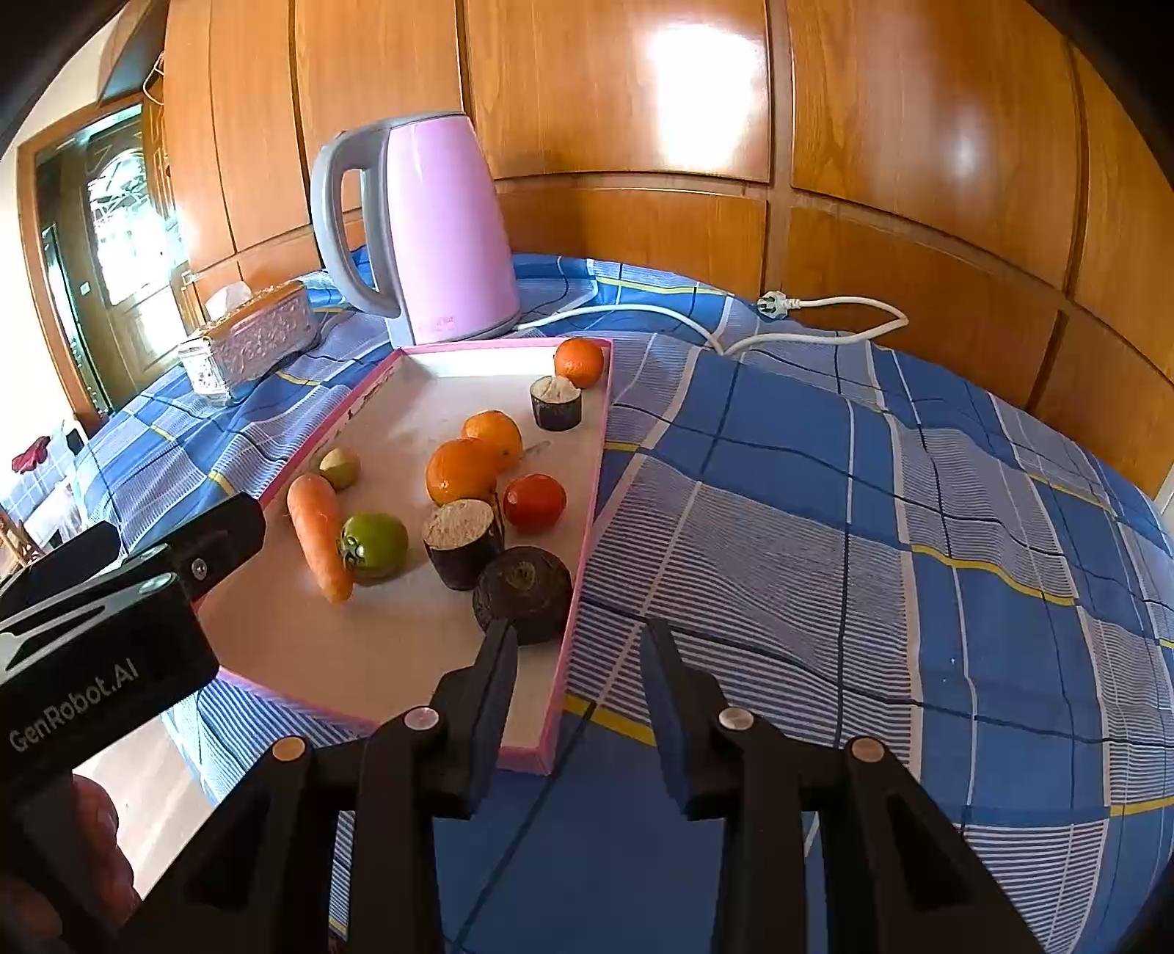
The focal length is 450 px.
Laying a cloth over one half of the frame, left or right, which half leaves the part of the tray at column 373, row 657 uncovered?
right
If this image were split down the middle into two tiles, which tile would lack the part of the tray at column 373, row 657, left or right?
right
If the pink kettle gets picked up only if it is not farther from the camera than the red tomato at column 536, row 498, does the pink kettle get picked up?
no
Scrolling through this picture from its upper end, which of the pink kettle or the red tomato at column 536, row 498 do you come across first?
the pink kettle
